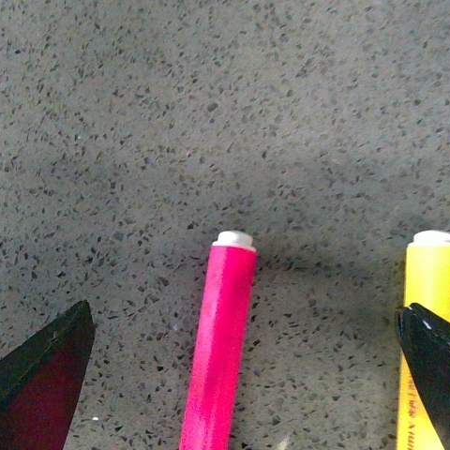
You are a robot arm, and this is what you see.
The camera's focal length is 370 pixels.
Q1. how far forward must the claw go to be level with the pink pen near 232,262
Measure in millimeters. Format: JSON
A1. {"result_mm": 23}

